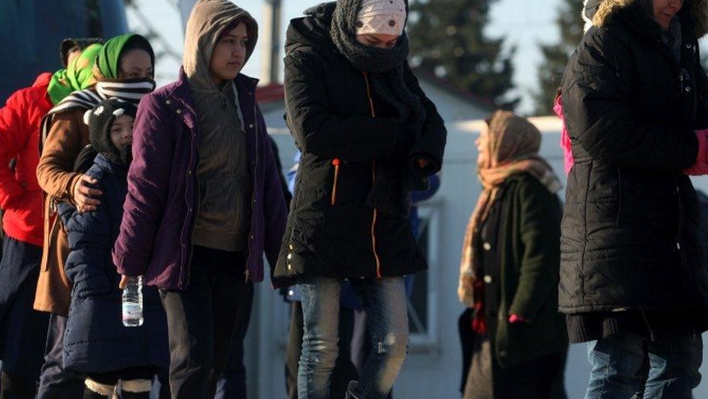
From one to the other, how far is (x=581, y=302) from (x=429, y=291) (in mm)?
9881

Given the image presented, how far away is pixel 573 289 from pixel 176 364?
1681mm

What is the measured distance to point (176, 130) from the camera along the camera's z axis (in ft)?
36.8

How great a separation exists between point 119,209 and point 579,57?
2448 millimetres

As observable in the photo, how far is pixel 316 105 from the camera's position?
10.9 m

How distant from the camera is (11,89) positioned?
16.8 m

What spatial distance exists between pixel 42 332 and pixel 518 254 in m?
2.62

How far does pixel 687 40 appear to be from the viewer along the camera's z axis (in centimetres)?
1050

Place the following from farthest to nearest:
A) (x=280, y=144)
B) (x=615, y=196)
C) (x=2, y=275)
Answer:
(x=280, y=144), (x=2, y=275), (x=615, y=196)

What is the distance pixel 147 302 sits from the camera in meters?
11.9

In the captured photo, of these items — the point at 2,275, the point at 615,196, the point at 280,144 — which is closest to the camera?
the point at 615,196

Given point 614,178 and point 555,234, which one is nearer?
point 614,178

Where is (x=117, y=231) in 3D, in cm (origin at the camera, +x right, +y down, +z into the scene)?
(-91, 12, 1199)

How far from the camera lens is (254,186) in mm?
11479

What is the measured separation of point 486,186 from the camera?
15297mm

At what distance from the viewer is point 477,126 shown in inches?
757

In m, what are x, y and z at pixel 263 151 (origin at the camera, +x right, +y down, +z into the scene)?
(-0.34, -0.18, 11.66)

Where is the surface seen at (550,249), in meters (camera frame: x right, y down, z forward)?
(0.93, 0.24, 14.76)

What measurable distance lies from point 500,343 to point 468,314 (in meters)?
0.72

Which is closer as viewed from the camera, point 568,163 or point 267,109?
point 568,163

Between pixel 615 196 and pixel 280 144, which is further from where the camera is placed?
pixel 280 144

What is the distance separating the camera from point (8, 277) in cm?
1341

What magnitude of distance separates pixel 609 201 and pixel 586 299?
0.32 m
